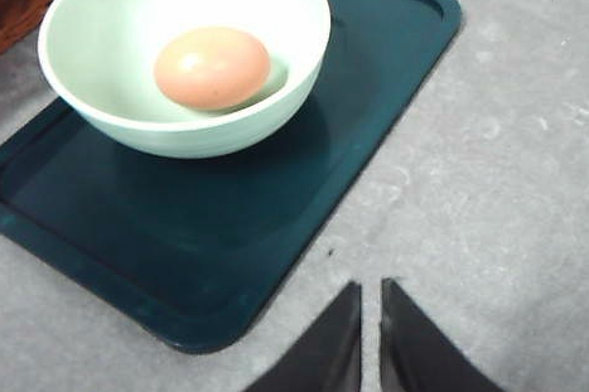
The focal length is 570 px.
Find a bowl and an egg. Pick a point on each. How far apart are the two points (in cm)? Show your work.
Bowl: pixel (101, 51), depth ≈ 29.4 cm
Egg: pixel (211, 67), depth ≈ 28.2 cm
Gap in the image plane ≈ 6.0 cm
Depth gap = 29.4 - 28.2 = 1.2 cm
Total distance = sqrt(gap in the image plane^2 + depth gap^2) = sqrt(6.0^2 + 1.2^2) = 6.1 cm
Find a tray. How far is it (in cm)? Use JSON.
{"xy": [336, 151], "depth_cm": 30.7}
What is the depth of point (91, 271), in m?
0.259
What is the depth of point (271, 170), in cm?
29.9
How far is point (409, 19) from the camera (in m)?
0.367
